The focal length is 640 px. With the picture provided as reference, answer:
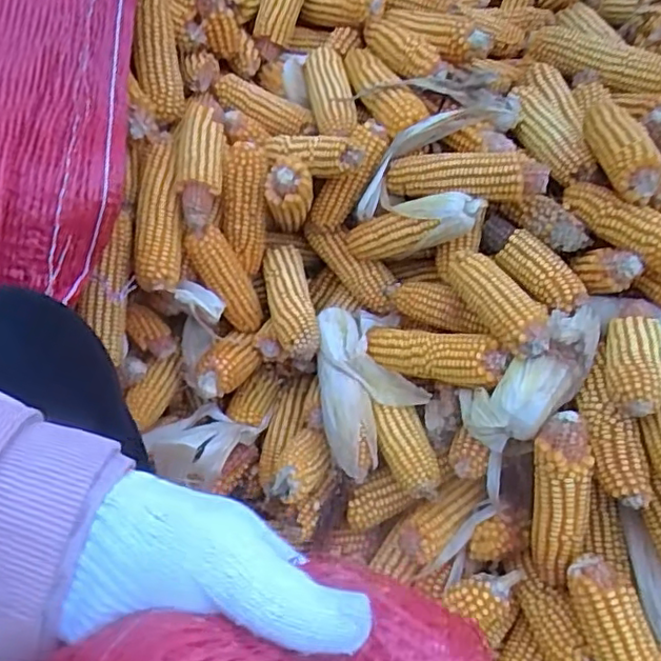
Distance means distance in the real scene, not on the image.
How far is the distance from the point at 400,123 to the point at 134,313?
333mm

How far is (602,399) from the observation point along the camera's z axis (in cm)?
53.1

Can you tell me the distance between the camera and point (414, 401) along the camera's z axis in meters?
0.608

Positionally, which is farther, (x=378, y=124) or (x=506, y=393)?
(x=378, y=124)

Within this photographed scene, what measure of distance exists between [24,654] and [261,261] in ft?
1.594

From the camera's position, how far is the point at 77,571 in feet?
0.737

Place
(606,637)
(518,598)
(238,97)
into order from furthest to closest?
(238,97)
(518,598)
(606,637)

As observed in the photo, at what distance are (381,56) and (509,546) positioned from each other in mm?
515

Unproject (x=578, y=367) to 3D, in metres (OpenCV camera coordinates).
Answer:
(0.209, 0.032, 0.536)

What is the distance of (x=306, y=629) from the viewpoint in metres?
0.207

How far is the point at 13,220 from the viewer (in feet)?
1.556

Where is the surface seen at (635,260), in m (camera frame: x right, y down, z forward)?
(0.269, -0.062, 0.561)

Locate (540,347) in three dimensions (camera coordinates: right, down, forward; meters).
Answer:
(0.177, 0.015, 0.535)

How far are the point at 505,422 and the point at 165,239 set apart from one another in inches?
13.86

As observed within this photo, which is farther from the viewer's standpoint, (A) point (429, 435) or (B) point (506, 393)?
(A) point (429, 435)

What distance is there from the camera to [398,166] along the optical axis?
62.3cm

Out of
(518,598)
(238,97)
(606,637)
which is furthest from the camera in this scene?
(238,97)

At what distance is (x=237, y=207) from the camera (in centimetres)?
63.6

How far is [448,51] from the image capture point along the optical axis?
66.6 centimetres

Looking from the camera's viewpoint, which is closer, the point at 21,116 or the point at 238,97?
the point at 21,116

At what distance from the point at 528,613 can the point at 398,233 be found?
0.363m

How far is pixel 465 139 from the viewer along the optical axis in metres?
0.635

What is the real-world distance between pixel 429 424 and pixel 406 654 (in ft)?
1.337
